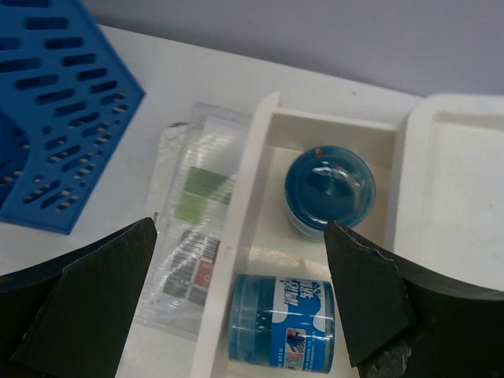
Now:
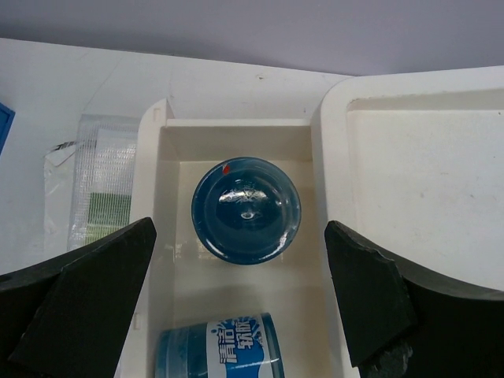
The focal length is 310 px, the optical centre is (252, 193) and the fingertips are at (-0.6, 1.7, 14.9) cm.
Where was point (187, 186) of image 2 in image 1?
[277, 168]
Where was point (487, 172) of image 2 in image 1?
out of view
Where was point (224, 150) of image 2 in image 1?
[316, 143]
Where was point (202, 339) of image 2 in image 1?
[272, 283]
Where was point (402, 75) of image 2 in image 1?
[490, 97]
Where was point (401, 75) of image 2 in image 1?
[489, 97]
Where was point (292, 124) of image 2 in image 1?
[381, 127]
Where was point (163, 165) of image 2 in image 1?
[266, 144]
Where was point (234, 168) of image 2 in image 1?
[325, 154]
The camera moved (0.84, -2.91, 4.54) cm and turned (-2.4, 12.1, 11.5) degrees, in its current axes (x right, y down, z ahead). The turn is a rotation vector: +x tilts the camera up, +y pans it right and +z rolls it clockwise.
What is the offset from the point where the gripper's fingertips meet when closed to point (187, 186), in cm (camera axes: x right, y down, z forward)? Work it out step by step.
Same point in image 1: (277, 168)
Lens distortion: small
Corrected for the turn = (277, 168) rotated by (2.4, -12.1, -11.5) degrees = (205, 157)
Shift in y = 157 - 186 = -29 px
Pixels from centre = 157 - 193 = -36 px
Depth = (focal length * move down - pixels from centre * move ahead) / shift = (310 * (-2.91) - (-36) * 4.54) / (-29) = (-902.1 - (-163.44)) / (-29) = -738.66 / (-29) = 25.5 cm
Right of the camera = (x - centre x) * depth / focal length = (187 - 252) * 25.5 / 310 = -5.3 cm
Down from the camera = (y - centre y) * depth / focal length = (186 - 193) * 25.5 / 310 = -0.6 cm
Offset = (right, down, depth) - fingertips = (-5.3, -0.6, 25.5) - (-0.6, 1.7, 14.9) = (-4.7, -2.3, 10.6) cm
Between the fingers? no
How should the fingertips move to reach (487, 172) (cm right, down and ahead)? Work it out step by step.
Same point in image 1: out of view, so can't triangulate
Estimated depth: about 18.8 cm
Right of the camera: about 14.5 cm
Down from the camera: about -1.3 cm
Offset = (right, down, depth) - fingertips = (14.5, -1.3, 18.8) - (-0.6, 1.7, 14.9) = (15.1, -3.0, 3.9) cm
Between the fingers? no
